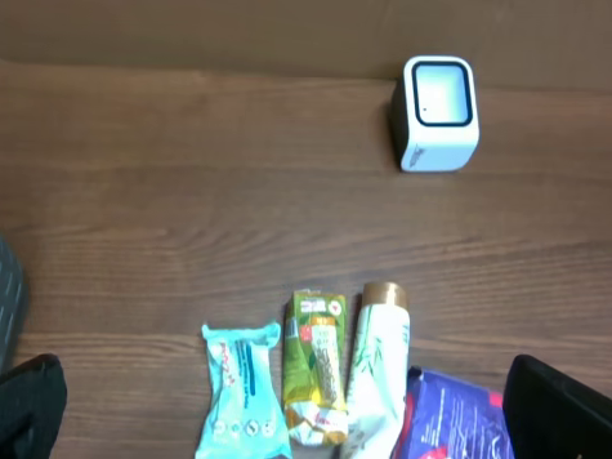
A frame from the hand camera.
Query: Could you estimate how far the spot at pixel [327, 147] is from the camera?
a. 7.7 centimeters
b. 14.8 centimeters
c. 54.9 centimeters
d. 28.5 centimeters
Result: c
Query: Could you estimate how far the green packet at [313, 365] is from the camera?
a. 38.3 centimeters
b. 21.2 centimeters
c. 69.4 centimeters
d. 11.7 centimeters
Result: a
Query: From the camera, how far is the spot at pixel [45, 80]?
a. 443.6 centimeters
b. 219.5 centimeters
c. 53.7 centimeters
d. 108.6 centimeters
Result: c
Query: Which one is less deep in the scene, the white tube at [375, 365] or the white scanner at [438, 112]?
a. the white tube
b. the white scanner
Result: a
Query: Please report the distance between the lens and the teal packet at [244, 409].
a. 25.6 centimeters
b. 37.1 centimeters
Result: b
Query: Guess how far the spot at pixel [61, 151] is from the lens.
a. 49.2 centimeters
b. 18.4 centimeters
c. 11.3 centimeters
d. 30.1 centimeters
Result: a
